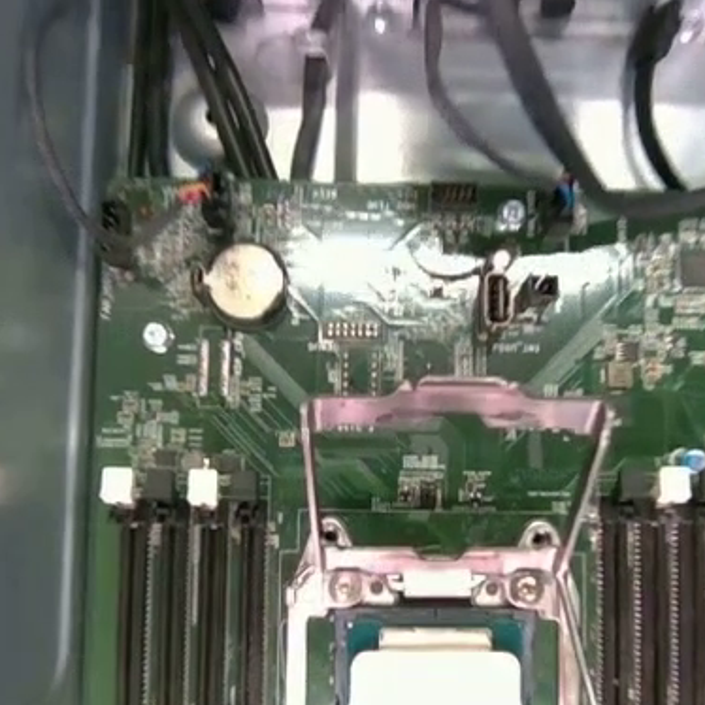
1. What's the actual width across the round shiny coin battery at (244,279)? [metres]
0.022 m
